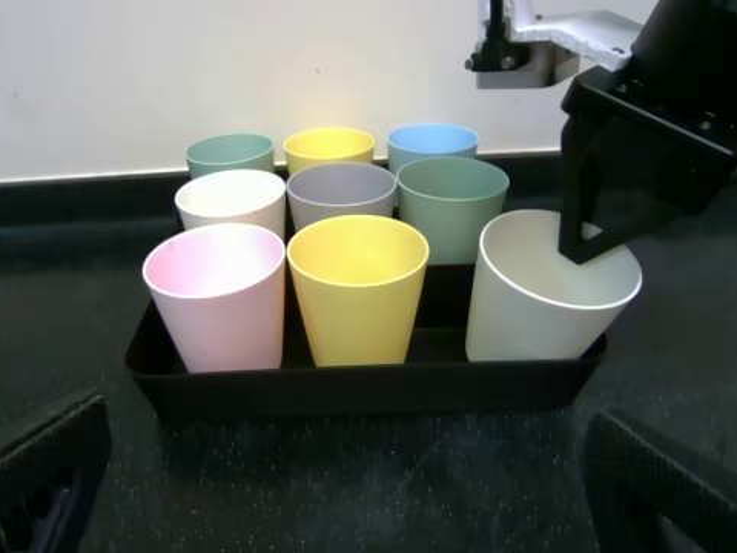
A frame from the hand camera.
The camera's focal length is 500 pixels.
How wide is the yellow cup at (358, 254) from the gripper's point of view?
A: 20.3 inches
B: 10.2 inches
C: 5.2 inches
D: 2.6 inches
D
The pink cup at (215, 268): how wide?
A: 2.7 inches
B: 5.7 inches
A
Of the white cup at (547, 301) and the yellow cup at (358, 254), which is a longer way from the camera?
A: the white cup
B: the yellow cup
B
